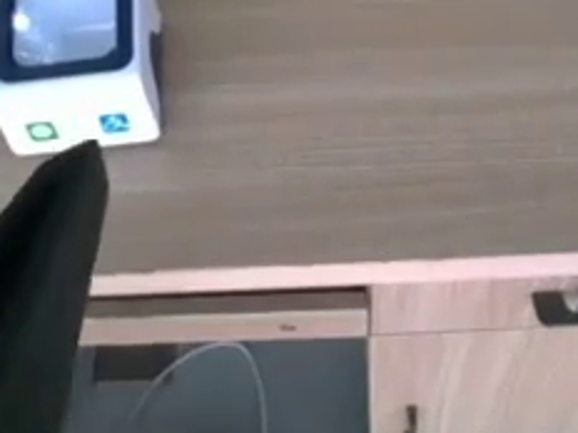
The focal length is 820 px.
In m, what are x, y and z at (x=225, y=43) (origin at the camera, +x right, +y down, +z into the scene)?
(-0.038, -0.105, 0.493)

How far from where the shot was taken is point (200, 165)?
44.5cm

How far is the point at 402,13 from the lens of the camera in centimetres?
49.7

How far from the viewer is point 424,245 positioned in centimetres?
41.1

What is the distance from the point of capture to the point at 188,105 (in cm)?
46.9

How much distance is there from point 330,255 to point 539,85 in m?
0.163

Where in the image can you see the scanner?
[68, 55]

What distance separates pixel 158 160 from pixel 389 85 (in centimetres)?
13.9

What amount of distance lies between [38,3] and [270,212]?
17.1 cm

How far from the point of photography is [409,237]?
0.414 metres

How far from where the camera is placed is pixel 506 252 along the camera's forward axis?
40.7 cm

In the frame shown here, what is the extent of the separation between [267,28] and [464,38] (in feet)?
0.391

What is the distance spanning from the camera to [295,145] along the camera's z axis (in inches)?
17.66

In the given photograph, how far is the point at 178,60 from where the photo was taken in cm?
48.8

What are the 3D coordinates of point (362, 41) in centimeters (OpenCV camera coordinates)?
(4.4, -10.6, 48.6)
